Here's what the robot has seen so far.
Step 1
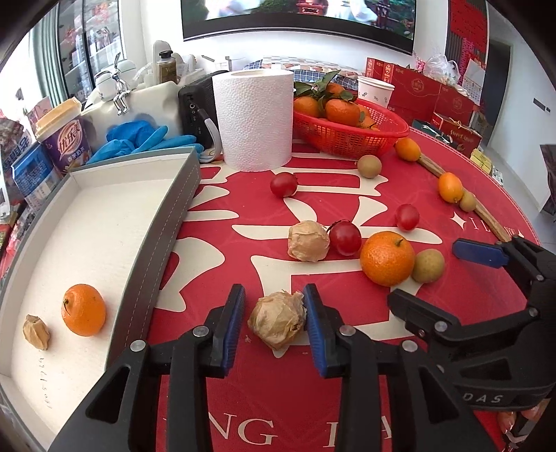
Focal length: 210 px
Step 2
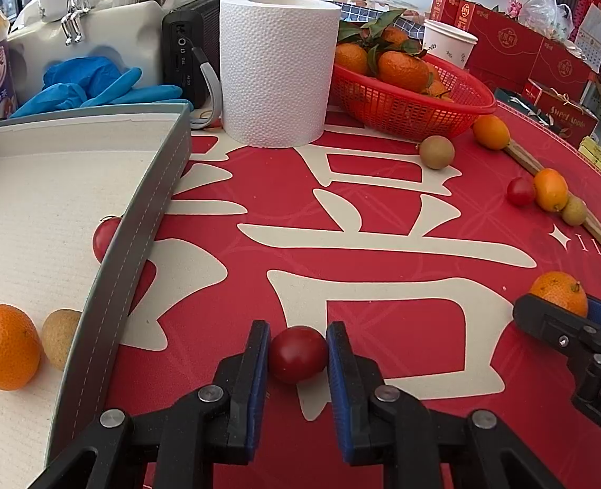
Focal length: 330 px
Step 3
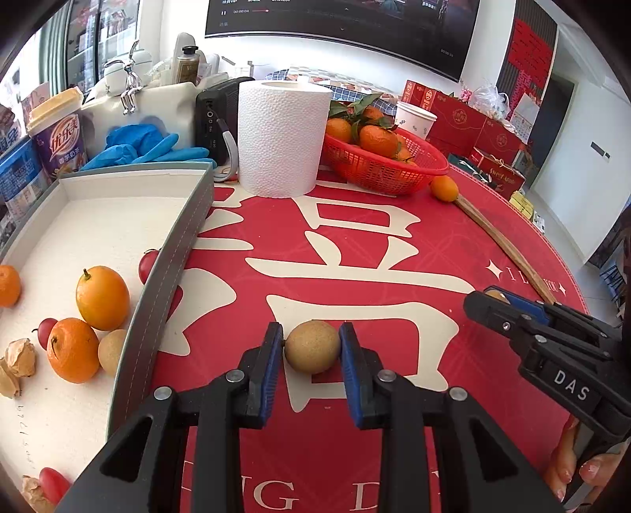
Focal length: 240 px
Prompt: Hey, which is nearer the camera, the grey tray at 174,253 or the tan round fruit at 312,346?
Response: the tan round fruit

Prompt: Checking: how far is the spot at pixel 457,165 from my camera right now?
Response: 40.8 in

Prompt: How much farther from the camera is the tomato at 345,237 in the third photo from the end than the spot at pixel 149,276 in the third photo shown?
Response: 1.3 in

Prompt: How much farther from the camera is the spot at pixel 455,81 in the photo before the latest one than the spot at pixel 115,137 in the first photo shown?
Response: 3.3 in

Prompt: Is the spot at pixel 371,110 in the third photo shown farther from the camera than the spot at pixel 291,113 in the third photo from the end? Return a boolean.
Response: true

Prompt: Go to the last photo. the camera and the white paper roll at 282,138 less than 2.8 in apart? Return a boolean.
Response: false

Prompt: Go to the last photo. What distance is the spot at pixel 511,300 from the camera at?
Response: 4.9 in

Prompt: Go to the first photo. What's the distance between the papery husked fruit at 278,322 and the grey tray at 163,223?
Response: 3.7 in

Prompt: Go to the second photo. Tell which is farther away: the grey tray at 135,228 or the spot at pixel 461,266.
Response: the spot at pixel 461,266

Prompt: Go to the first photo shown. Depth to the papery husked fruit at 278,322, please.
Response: 3.8 in

